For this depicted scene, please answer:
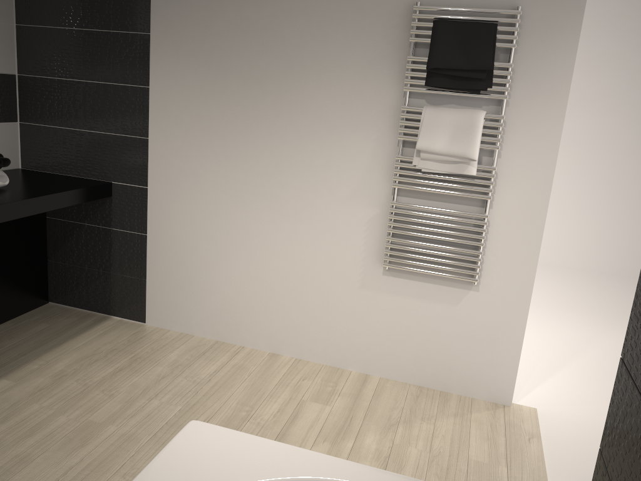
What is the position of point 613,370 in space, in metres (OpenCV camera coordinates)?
(1.76, 0.89, 3.33)

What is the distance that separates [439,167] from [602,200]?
3378 millimetres

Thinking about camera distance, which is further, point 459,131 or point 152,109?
point 152,109

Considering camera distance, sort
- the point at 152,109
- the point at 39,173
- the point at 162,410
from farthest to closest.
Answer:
the point at 39,173 > the point at 152,109 > the point at 162,410

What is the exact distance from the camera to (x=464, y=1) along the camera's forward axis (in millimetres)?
2507

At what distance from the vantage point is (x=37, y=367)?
2.78 meters

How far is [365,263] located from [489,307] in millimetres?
652

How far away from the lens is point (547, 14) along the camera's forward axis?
7.95 ft

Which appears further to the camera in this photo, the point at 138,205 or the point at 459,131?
the point at 138,205

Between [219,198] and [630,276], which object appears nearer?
[219,198]

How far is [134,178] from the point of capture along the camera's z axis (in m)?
3.18

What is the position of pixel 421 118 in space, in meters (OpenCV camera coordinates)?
(0.47, -0.48, 2.58)

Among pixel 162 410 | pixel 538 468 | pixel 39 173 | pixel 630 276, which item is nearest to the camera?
pixel 538 468

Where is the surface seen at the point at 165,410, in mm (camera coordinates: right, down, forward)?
(-704, 855, 2520)

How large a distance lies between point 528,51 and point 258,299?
1.86 m

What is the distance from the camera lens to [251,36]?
282 cm

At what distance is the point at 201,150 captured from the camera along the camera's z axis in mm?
3033

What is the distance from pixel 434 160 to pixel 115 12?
1.90 m

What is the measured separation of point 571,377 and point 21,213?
3055 mm

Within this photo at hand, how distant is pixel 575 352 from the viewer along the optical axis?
11.6 feet

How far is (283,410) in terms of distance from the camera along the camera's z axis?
2.60 metres

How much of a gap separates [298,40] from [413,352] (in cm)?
170

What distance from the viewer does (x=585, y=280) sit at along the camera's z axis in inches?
200
